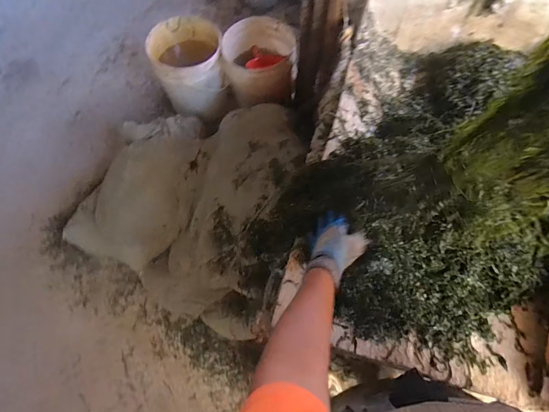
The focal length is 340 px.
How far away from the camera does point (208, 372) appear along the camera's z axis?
48.02 inches

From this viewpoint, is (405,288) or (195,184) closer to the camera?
(405,288)

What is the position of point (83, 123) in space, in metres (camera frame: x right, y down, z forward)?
(-0.916, -0.396, 1.668)

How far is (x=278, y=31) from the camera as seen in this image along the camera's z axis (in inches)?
58.61

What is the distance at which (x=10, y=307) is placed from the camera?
1358 millimetres

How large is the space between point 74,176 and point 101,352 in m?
0.779

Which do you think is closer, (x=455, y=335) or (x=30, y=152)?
(x=455, y=335)

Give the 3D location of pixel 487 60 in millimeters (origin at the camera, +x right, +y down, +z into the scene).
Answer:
(494, -338, 773)

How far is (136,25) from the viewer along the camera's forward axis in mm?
2060

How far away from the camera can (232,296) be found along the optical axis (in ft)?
3.861

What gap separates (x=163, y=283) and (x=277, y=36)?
1136mm

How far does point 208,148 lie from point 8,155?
104.7cm

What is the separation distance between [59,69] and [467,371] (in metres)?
2.306

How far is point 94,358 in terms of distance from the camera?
1.240 metres

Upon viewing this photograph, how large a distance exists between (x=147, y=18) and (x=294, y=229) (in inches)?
79.12

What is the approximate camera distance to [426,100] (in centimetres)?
84.6

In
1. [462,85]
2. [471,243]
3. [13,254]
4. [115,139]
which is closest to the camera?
[471,243]

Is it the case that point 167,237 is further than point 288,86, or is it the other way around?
point 288,86

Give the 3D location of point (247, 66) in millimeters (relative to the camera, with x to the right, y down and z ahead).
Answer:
(-113, -582, 1425)

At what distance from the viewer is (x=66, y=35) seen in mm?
2050

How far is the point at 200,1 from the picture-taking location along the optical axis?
2074 millimetres

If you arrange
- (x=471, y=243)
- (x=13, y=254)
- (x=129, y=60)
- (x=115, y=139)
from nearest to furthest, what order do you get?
(x=471, y=243) < (x=13, y=254) < (x=115, y=139) < (x=129, y=60)

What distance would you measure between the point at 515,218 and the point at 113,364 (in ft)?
4.284
